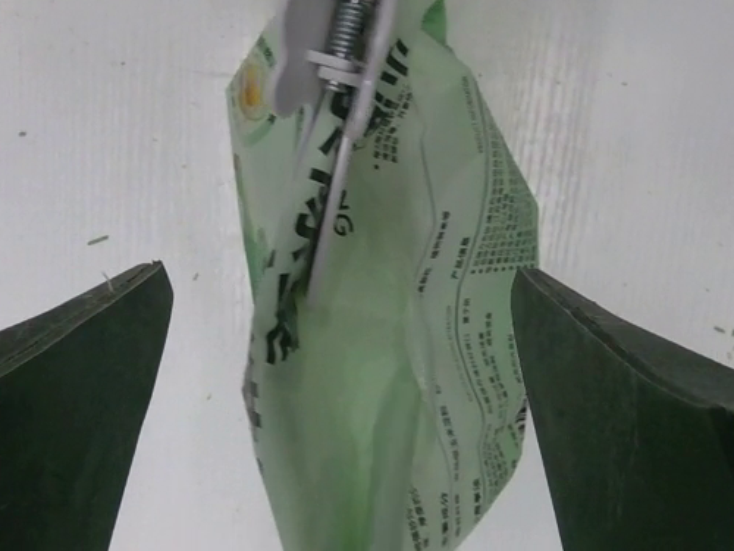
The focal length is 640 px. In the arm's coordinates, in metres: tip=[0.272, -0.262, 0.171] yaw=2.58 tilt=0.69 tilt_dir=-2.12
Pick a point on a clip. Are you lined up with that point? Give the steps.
Clip: at (338, 21)
Going straight down, the gripper lands at: (349, 231)
Offset right in the image ~ -0.001 m
Offset up in the image ~ 0.057 m
Image right, in the arm's axes = (cos(yaw), sin(yaw)) = (cos(2.58), sin(2.58)) = (-0.846, 0.533)
Image up, in the arm's axes = (-sin(yaw), cos(yaw)) = (-0.533, -0.846)
Move = offset right * image right + offset up * image up = -0.001 * (-0.846, 0.533) + 0.057 * (-0.533, -0.846) = (-0.030, -0.049) m
New position = tip + move = (0.272, -0.262) + (-0.030, -0.049) = (0.242, -0.311) m
Length of the move = sqrt((-0.030)**2 + (-0.049)**2) = 0.057 m
Lined up (within 0.02 m)? 0.057 >= 0.02, so no
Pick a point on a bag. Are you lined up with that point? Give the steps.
Bag: at (386, 395)
Going straight down, the gripper lands at: (349, 231)
Offset right in the image ~ 0.011 m
Offset up in the image ~ -0.052 m
Image right, in the arm's axes = (cos(yaw), sin(yaw)) = (cos(2.58), sin(2.58)) = (-0.846, 0.533)
Image up, in the arm's axes = (-sin(yaw), cos(yaw)) = (-0.533, -0.846)
Move = offset right * image right + offset up * image up = 0.011 * (-0.846, 0.533) + (-0.052) * (-0.533, -0.846) = (0.018, 0.050) m
New position = tip + move = (0.272, -0.262) + (0.018, 0.050) = (0.290, -0.212) m
Length of the move = sqrt(0.018**2 + 0.050**2) = 0.053 m
Lined up (within 0.02 m)? 0.053 >= 0.02, so no
